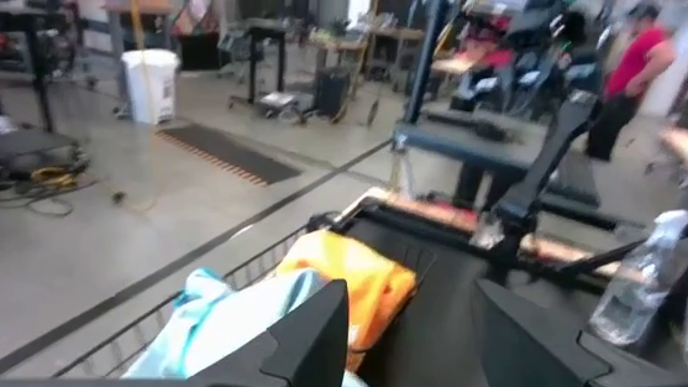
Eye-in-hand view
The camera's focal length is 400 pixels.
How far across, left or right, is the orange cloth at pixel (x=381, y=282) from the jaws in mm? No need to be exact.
left by 4 mm
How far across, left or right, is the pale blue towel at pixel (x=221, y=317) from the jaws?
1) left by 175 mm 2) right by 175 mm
1
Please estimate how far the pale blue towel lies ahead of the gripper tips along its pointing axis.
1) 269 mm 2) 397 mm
1
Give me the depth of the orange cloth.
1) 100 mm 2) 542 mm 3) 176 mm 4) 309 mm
2
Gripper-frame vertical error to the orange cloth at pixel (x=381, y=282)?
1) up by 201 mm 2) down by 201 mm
2
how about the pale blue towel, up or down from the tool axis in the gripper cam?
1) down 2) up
1
